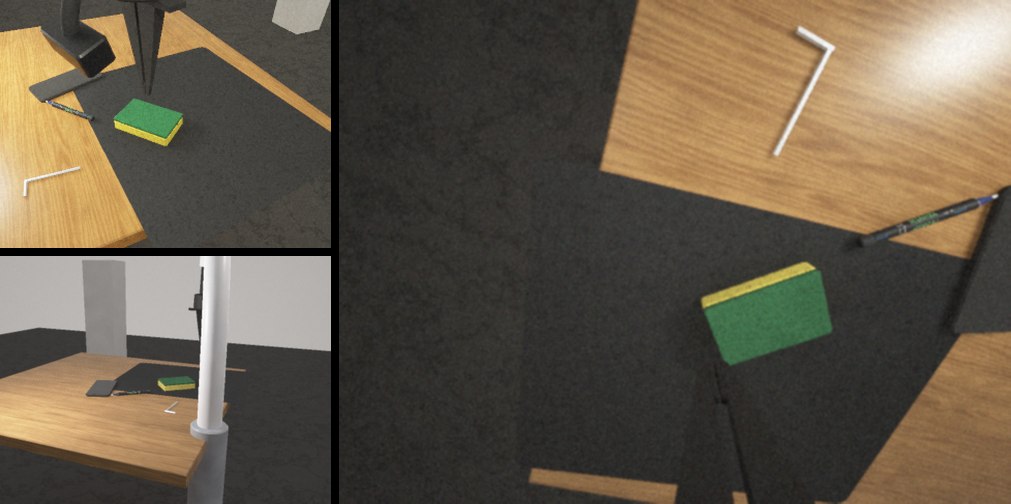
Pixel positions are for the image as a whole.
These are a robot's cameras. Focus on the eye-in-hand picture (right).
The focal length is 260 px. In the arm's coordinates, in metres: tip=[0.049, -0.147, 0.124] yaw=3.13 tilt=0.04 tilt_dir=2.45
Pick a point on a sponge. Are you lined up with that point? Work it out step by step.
Sponge: at (769, 312)
Where the gripper would land: (687, 253)
Error right in the image ≈ 0.075 m
Error up in the image ≈ -0.052 m
Image right, in the arm's axes = (cos(yaw), sin(yaw)) = (cos(3.13), sin(3.13)) = (-1.000, 0.012)
Image up, in the arm's axes = (-sin(yaw), cos(yaw)) = (-0.012, -1.000)
Move = error right * image right + error up * image up = 0.075 * (-1.000, 0.012) + (-0.052) * (-0.012, -1.000) = (-0.074, 0.053) m
New position = tip + move = (0.049, -0.147) + (-0.074, 0.053) = (-0.025, -0.094) m
Distance to move = sqrt((-0.074)^2 + 0.053^2) = 0.091 m
Lined up (within 0.02 m)? 0.091 >= 0.02, so no
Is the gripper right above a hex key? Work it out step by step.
Hex key: at (810, 84)
Where the gripper would land: (687, 253)
Error right in the image ≈ 0.095 m
Error up in the image ≈ 0.139 m
Image right, in the arm's axes = (cos(yaw), sin(yaw)) = (cos(3.13), sin(3.13)) = (-1.000, 0.012)
Image up, in the arm's axes = (-sin(yaw), cos(yaw)) = (-0.012, -1.000)
Move = error right * image right + error up * image up = 0.095 * (-1.000, 0.012) + 0.139 * (-0.012, -1.000) = (-0.097, -0.138) m
New position = tip + move = (0.049, -0.147) + (-0.097, -0.138) = (-0.048, -0.285) m
Distance to move = sqrt((-0.097)^2 + (-0.138)^2) = 0.169 m
Lined up (within 0.02 m)? 0.169 >= 0.02, so no
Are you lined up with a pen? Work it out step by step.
Pen: at (922, 220)
Where the gripper would land: (687, 253)
Error right in the image ≈ 0.212 m
Error up in the image ≈ 0.030 m
Image right, in the arm's axes = (cos(yaw), sin(yaw)) = (cos(3.13), sin(3.13)) = (-1.000, 0.012)
Image up, in the arm's axes = (-sin(yaw), cos(yaw)) = (-0.012, -1.000)
Move = error right * image right + error up * image up = 0.212 * (-1.000, 0.012) + 0.030 * (-0.012, -1.000) = (-0.212, -0.027) m
New position = tip + move = (0.049, -0.147) + (-0.212, -0.027) = (-0.163, -0.174) m
Distance to move = sqrt((-0.212)^2 + (-0.027)^2) = 0.214 m
Lined up (within 0.02 m)? 0.214 >= 0.02, so no
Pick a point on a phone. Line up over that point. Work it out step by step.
Phone: at (987, 275)
Where the gripper would land: (687, 253)
Error right in the image ≈ 0.298 m
Error up in the image ≈ -0.028 m
Image right, in the arm's axes = (cos(yaw), sin(yaw)) = (cos(3.13), sin(3.13)) = (-1.000, 0.012)
Image up, in the arm's axes = (-sin(yaw), cos(yaw)) = (-0.012, -1.000)
Move = error right * image right + error up * image up = 0.298 * (-1.000, 0.012) + (-0.028) * (-0.012, -1.000) = (-0.298, 0.032) m
New position = tip + move = (0.049, -0.147) + (-0.298, 0.032) = (-0.249, -0.115) m
Distance to move = sqrt((-0.298)^2 + 0.032^2) = 0.300 m
Lined up to begin with (within 0.02 m)? 0.300 >= 0.02, so no
